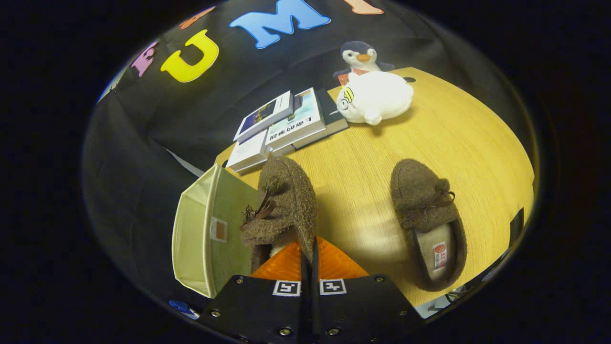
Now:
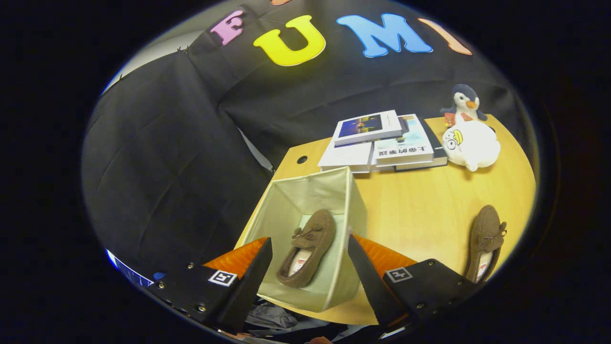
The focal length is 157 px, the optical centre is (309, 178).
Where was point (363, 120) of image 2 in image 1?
[262, 109]
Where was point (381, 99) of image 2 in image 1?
[283, 84]
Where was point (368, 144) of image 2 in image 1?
[264, 132]
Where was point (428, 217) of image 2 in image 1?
[334, 189]
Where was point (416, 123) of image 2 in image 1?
[310, 95]
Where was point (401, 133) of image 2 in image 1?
[292, 111]
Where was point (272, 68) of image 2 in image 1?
[178, 86]
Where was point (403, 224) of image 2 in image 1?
hidden
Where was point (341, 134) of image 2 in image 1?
[241, 131]
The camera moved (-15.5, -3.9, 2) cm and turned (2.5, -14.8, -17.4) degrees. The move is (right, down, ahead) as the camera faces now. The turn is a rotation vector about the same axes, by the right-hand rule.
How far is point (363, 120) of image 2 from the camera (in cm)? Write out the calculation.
Match in image 1: (262, 109)
Lens distortion: too large to triangulate
Estimated depth ≈ 52.7 cm
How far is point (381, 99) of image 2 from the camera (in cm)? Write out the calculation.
Match in image 1: (283, 84)
Lens distortion: too large to triangulate
Estimated depth ≈ 58.1 cm
